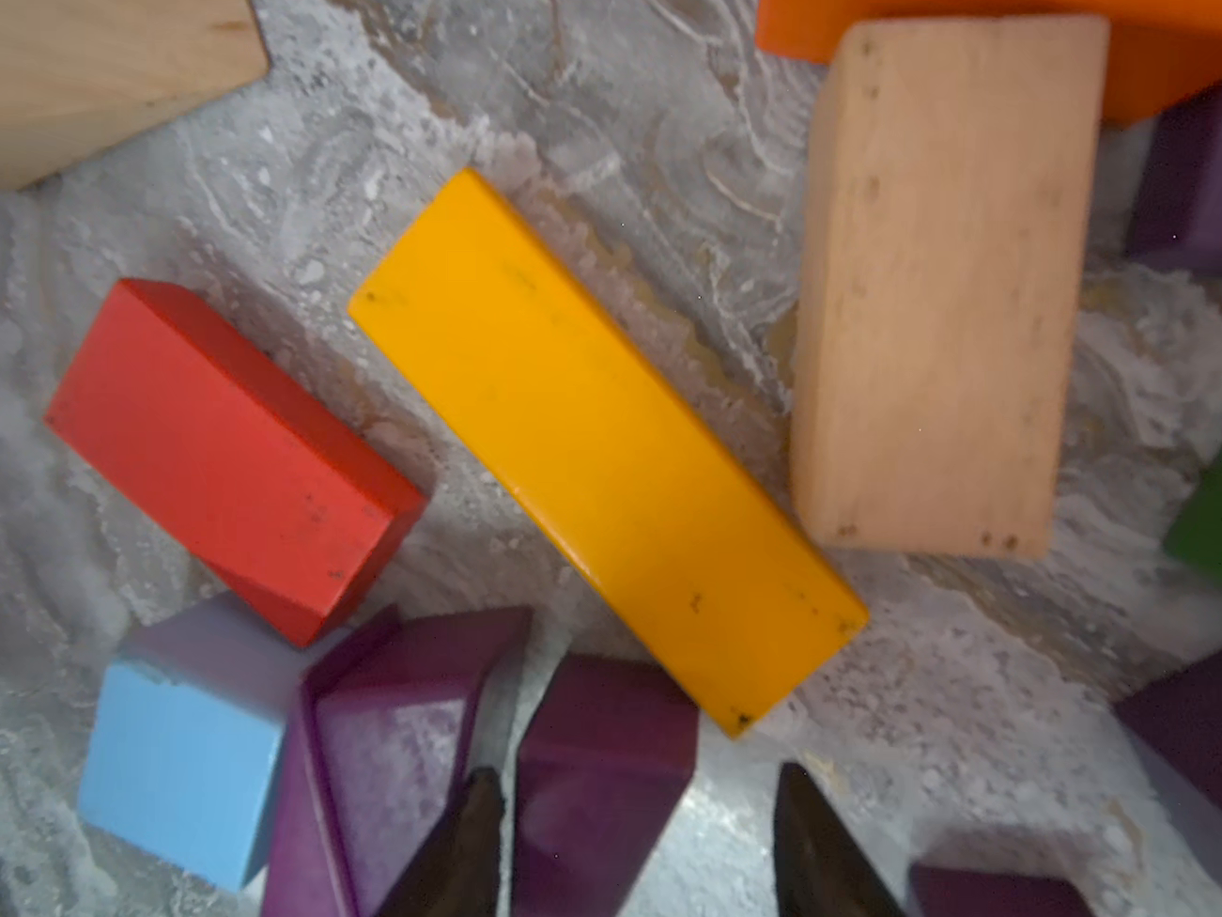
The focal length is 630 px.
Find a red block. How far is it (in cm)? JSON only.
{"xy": [179, 409], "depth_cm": 10.7}
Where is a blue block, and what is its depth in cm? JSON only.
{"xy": [205, 675], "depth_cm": 9.8}
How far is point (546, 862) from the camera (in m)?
0.091
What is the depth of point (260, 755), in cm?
9.6
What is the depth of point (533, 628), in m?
0.119
